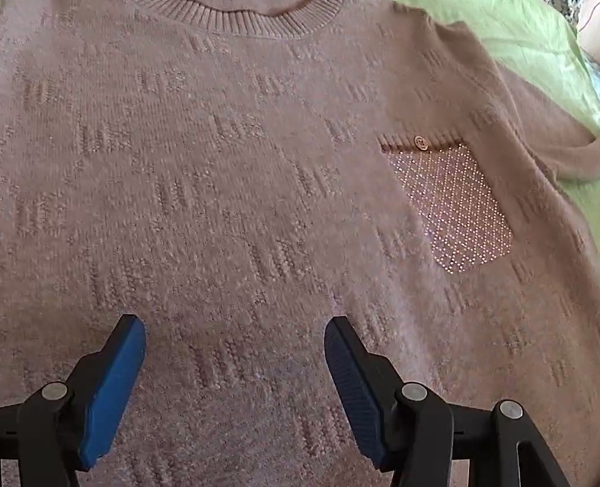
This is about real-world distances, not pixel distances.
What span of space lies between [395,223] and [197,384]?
12.8 cm

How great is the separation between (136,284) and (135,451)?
0.07 meters

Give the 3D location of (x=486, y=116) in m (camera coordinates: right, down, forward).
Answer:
(0.158, -0.100, 0.250)

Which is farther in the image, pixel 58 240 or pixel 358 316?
pixel 358 316

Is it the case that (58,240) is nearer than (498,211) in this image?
Yes

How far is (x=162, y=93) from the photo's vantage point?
177mm

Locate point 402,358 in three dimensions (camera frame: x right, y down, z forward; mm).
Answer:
(52, 56, 163)

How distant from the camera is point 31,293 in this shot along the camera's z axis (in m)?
0.12

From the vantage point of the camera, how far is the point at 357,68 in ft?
0.77

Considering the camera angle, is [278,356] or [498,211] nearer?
[278,356]

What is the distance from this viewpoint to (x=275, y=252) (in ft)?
0.53

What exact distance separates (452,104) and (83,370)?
29.5 cm

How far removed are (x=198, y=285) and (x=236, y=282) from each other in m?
0.02

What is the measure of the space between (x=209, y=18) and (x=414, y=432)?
26.1 cm

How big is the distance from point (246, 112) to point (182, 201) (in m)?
0.07

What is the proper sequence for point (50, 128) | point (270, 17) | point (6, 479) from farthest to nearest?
point (270, 17)
point (50, 128)
point (6, 479)

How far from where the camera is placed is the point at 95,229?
136 millimetres

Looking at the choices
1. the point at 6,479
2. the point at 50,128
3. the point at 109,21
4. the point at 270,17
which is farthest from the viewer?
the point at 270,17

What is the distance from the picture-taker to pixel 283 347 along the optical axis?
5.87 inches

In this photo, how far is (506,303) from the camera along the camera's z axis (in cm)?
20.7

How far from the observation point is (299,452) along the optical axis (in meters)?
0.13

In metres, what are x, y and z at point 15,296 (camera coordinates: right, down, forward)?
(-0.122, 0.025, 0.117)

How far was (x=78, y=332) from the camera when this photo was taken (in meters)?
0.12
